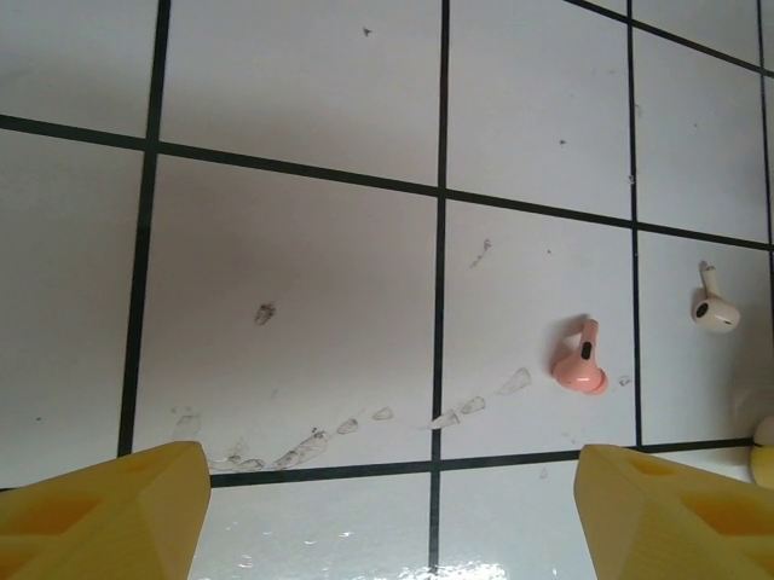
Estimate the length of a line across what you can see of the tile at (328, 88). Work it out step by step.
Real span ≈ 9.6 cm
Edge pixels: (166, 84), (438, 92)
Apparent span = √((438 − 166)² + (92 − 84)²) = 272 px
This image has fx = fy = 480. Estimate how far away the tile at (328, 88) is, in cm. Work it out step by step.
Distance = focal length × real span / apparent span = 480 × 9.6 / 272 = 16.9 cm
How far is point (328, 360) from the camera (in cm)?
16.0
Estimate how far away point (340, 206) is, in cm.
16.6
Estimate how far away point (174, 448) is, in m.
0.088
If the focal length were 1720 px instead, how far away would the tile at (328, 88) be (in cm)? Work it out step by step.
Distance = focal length × real span / apparent span = 1720 × 9.6 / 272 = 60.7 cm
